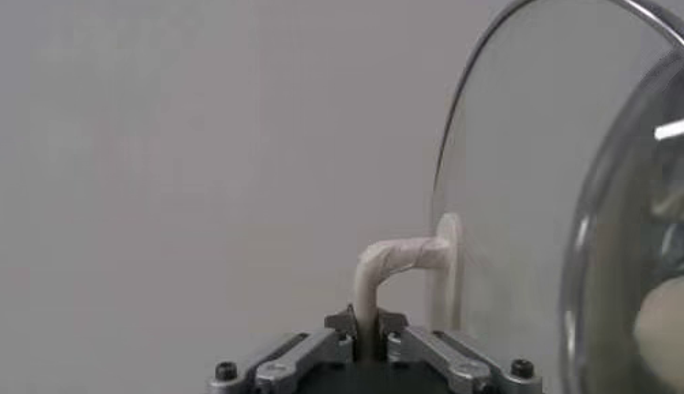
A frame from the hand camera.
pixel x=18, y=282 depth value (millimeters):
510
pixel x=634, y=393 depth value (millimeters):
314
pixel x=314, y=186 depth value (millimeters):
542
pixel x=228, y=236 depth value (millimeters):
529
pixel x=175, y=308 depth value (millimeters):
514
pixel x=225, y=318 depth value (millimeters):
514
